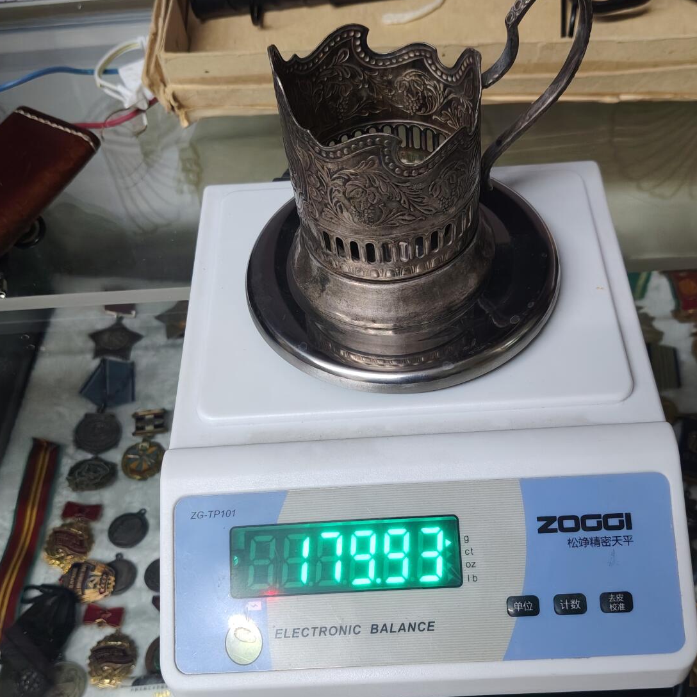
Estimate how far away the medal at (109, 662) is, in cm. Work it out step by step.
Opposite edges: (114, 631), (113, 688)
True span: about 4.0 cm
Span in the image = sqrt((114 - 113)^2 + (688 - 631)^2) = 57 px
Focal length: about 870 px
Depth = focal length * true span / span in the image = 870 * 4.0 / 57 = 61.1 cm
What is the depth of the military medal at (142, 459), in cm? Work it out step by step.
Opposite edges: (121, 459), (162, 459)
True span: about 3.4 cm
Span in the image = 162 - 121 = 41 px
Depth = focal length * true span / span in the image = 870 * 3.4 / 41 = 72.1 cm
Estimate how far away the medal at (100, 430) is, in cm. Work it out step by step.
Opposite edges: (73, 433), (122, 433)
True span: about 3.9 cm
Span in the image = 122 - 73 = 49 px
Depth = focal length * true span / span in the image = 870 * 3.9 / 49 = 69.2 cm
